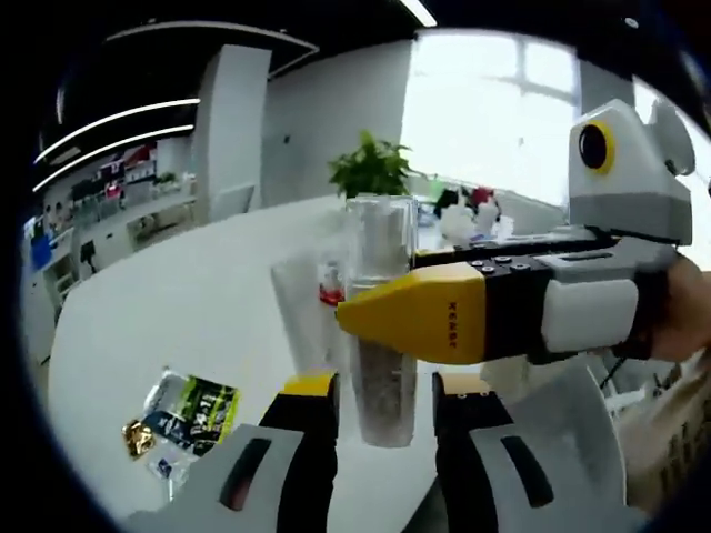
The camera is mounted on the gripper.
Seen from the camera, pixel (397, 94) lies at a depth of 191.2 cm.
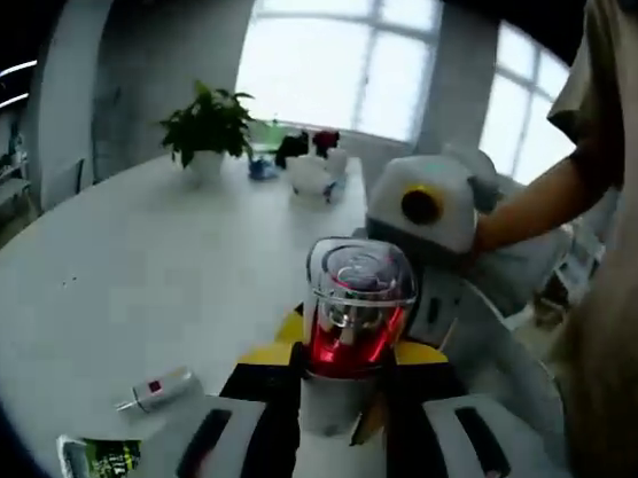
Seen from the camera, the long white table @ (150, 266) lies at a depth of 39.1 cm.
